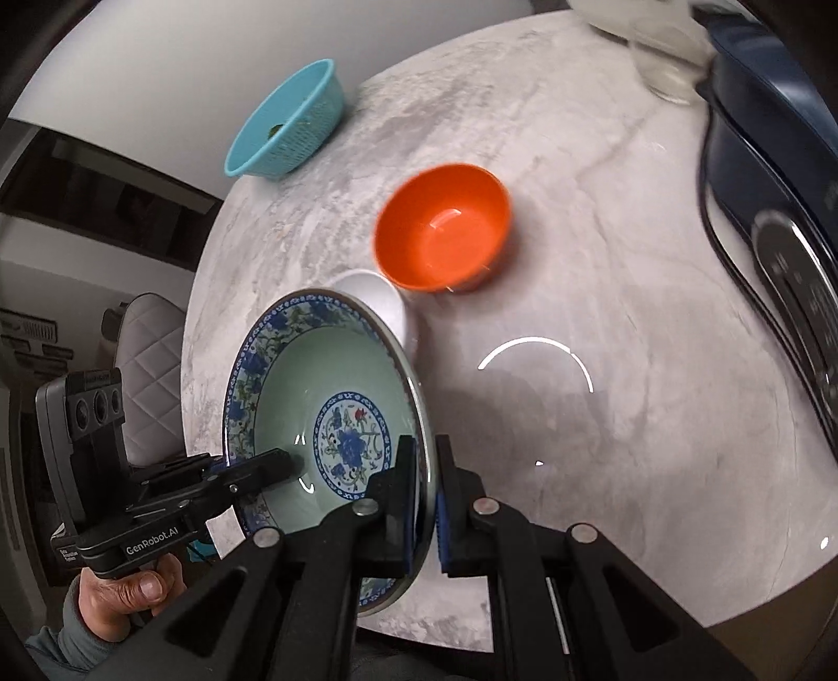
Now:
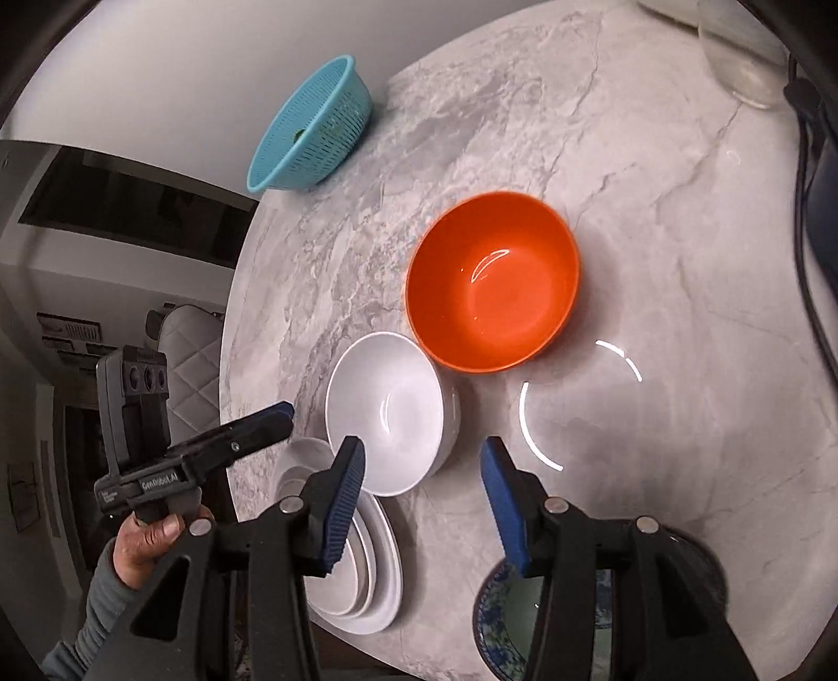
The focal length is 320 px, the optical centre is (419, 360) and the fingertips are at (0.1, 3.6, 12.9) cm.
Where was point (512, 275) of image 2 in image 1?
[459, 227]
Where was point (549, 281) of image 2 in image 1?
[488, 229]
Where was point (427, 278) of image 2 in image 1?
[391, 232]
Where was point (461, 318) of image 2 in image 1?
[418, 257]
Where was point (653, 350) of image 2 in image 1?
[577, 278]
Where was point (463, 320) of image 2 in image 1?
[420, 259]
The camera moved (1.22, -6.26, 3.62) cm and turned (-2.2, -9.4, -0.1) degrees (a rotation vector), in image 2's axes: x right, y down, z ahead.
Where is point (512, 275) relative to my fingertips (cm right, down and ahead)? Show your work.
In image 1: (459, 227)
Lens distortion: too large to triangulate
Estimated depth ≈ 20.6 cm
Right of the camera ≈ 6.3 cm
Down from the camera ≈ -5.8 cm
From the fingertips = (right, down, depth) − fingertips = (6.3, -5.8, 20.6) − (0.1, 3.6, 12.9) = (6.2, -9.4, 7.7) cm
Between the fingers? no
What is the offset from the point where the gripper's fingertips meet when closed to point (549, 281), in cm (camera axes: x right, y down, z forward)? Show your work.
In image 1: (488, 229)
Lens distortion: small
Corrected for the turn = (488, 229) rotated by (2.2, 9.4, 0.1) degrees = (548, 207)
Parallax in y = 207 − 281 = -74 px
Pixels from centre = 207 − 360 = -153 px
Depth = (focal length × move down − pixels from centre × move ahead) ÷ parallax = (320 × (-6.26) − (-153) × 3.62) ÷ (-74) = (-2003.2 − (-553.86)) ÷ (-74) = -1449.34 ÷ (-74) = 19.6 cm
Right of the camera ≈ 8.7 cm
Down from the camera ≈ -5.3 cm
From the fingertips = (right, down, depth) − fingertips = (8.7, -5.3, 19.6) − (0.1, 3.6, 12.9) = (8.6, -8.9, 6.7) cm
Between the fingers? no
